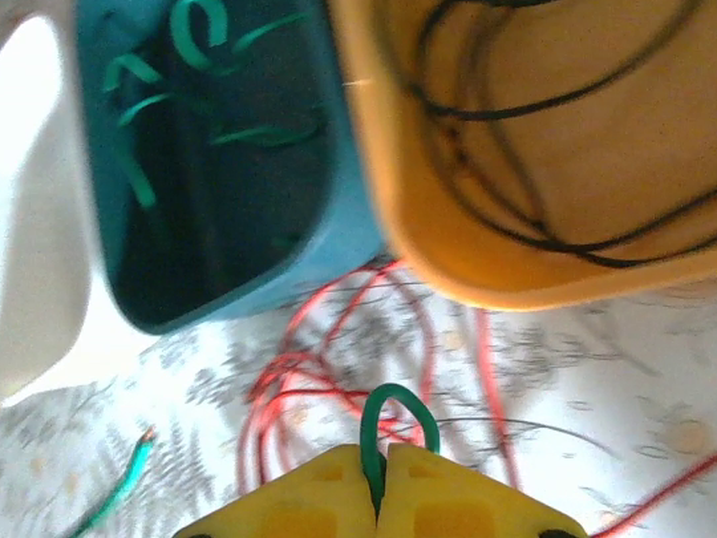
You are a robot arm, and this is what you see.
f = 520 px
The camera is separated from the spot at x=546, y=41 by 21 centimeters.
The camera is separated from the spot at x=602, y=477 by 19 centimeters.
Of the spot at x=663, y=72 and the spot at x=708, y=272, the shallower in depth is the spot at x=708, y=272.
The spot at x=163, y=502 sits 33 centimeters from the camera.
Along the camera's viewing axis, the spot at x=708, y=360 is 17 centimeters out.
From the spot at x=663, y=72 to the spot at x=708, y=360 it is 10 centimeters.
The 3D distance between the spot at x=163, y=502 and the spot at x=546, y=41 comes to 34 centimeters.
